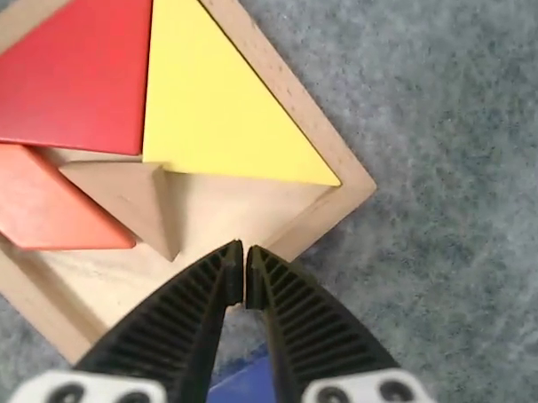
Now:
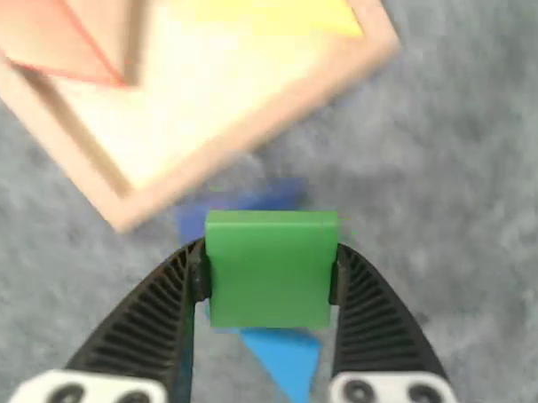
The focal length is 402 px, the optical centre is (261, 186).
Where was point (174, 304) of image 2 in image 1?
on the gripper
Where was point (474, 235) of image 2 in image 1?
[481, 353]
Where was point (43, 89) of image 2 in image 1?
[33, 268]
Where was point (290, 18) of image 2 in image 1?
[269, 175]
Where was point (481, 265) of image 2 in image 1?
[493, 383]
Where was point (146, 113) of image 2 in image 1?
[137, 276]
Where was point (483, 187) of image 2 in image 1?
[480, 304]
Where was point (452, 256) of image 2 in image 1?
[463, 378]
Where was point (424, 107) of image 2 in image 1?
[408, 235]
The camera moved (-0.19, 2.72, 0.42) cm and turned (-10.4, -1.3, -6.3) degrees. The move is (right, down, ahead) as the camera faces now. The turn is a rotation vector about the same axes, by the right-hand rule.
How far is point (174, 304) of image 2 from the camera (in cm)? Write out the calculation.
Match in image 1: it moves with the camera, so can't triangulate
Estimated depth ≈ 9.8 cm
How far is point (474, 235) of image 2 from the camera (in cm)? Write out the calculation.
Match in image 1: (481, 353)
Lens distortion: small
With the camera's turn undone = (481, 353) rotated by (10.4, 1.3, 6.3) degrees = (464, 296)
Parallax in y = 296 - 235 = 61 px
Pixels from centre = 296 - 186 = 110 px
Depth = (focal length · move down - pixels from centre · move ahead) / parallax = (402 · 2.72 - 110 · 0.42) / 61 = (1093.44 - 46.2) / 61 = 1047.24 / 61 = 17.2 cm
